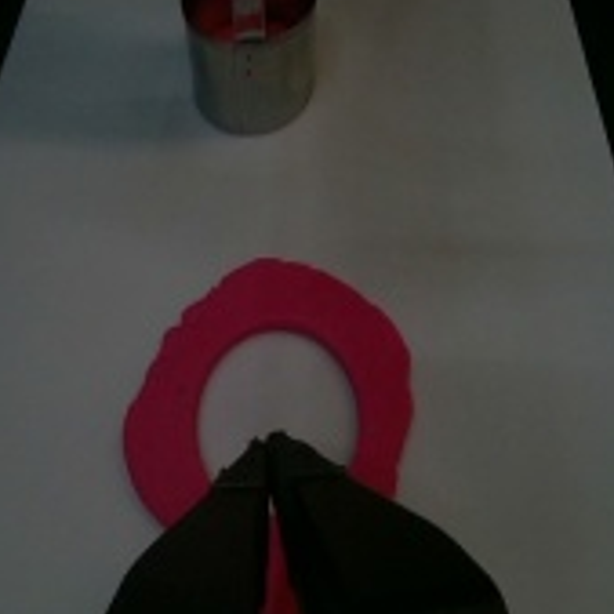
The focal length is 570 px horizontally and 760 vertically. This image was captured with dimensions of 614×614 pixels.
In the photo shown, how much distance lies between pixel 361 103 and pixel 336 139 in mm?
21

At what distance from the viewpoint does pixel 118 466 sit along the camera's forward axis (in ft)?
0.611

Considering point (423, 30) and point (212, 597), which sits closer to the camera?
point (212, 597)

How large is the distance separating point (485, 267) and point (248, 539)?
0.158 m

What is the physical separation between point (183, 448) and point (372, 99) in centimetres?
15.0

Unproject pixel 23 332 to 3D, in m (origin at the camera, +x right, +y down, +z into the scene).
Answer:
(-0.110, 0.007, 0.211)

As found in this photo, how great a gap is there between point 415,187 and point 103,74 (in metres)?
0.160

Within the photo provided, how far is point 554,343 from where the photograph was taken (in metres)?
0.208

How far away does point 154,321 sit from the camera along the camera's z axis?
21.3 centimetres

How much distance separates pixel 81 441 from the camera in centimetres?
19.1

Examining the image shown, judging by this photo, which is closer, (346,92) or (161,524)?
(161,524)

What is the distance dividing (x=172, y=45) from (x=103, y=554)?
0.201m

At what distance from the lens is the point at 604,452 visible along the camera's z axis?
0.189 meters

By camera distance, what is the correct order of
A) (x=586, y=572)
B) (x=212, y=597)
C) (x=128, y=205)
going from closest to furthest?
(x=212, y=597)
(x=586, y=572)
(x=128, y=205)

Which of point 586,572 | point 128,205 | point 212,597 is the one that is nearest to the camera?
point 212,597

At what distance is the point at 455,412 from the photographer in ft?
0.641

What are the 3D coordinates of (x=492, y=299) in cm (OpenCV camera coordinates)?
(6.8, -0.2, 21.6)

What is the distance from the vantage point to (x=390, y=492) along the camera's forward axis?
0.181 m

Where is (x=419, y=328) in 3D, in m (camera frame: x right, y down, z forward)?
(0.040, 0.006, 0.210)

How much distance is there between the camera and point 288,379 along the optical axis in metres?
0.201

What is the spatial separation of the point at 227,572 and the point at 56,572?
0.117 meters

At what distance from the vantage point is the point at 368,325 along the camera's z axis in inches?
8.25
